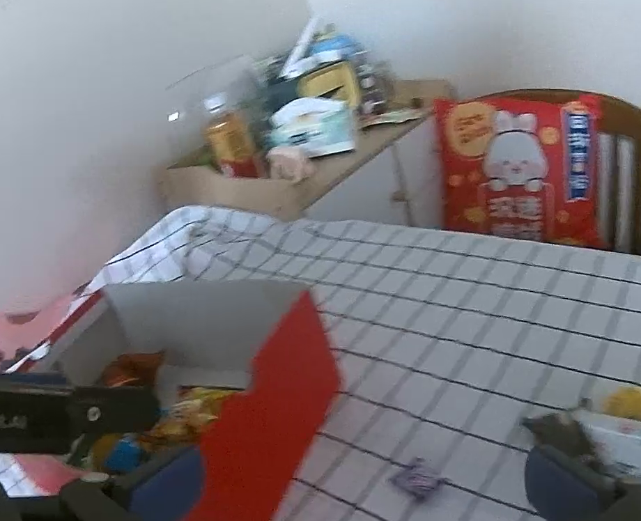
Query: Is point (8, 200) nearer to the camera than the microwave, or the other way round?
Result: The camera can't see the microwave from here.
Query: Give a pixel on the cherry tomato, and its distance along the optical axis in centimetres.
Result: I can't see the cherry tomato here.
Query: Looking at this photo, what's the depth of the box located at (274, 411)? Answer in centimetres.
Result: About 36.3 centimeters.
Query: In the actual world, the purple candy located at (414, 479) is how far from point (433, 196)? Answer in centimetres.
Result: roughly 84.0 centimeters
